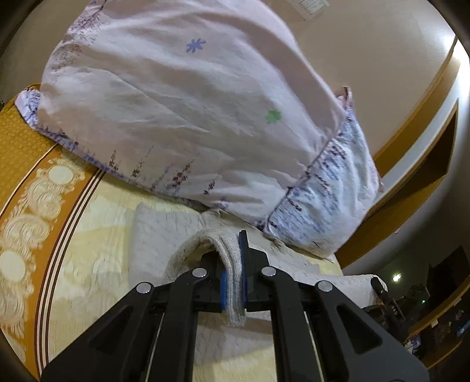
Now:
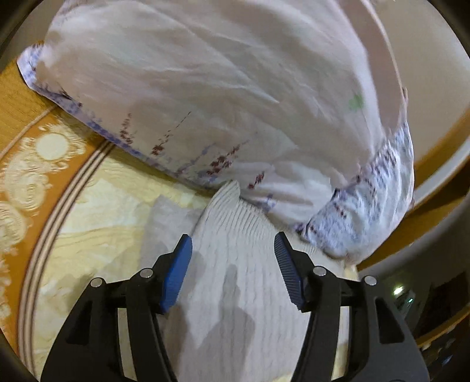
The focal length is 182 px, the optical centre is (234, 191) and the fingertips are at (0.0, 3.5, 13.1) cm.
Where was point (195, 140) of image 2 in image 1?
[159, 164]
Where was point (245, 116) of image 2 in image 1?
[188, 144]
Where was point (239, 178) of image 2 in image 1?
[196, 187]
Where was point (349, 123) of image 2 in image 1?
[271, 133]
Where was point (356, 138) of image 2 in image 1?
[284, 143]
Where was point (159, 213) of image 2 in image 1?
[139, 213]
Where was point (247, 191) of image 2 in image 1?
[204, 196]
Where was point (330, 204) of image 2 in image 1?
[286, 200]
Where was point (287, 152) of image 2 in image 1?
[227, 163]
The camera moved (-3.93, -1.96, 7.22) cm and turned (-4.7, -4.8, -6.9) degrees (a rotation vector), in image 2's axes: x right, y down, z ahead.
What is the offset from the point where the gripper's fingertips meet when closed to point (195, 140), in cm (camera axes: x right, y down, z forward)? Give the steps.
Match in image 1: (159, 164)
Lens distortion: too large to triangulate
Estimated depth ≈ 15.3 cm
Right of the camera ≈ -3.4 cm
Down from the camera ≈ -4.4 cm
Offset = (right, down, depth) - fingertips = (-3.4, -4.4, 15.3) - (0.0, 3.5, 13.1) = (-3.4, -7.9, 2.2) cm
If I closed now, would that point be between the fingertips? no
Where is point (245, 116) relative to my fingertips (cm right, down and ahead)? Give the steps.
Match in image 1: (188, 144)
Lens distortion: too large to triangulate
Estimated depth ≈ 13.7 cm
Right of the camera ≈ 0.9 cm
Down from the camera ≈ -5.9 cm
Offset = (right, down, depth) - fingertips = (0.9, -5.9, 13.7) - (0.0, 3.5, 13.1) = (0.9, -9.4, 0.6) cm
If I closed now, would that point be between the fingertips? no
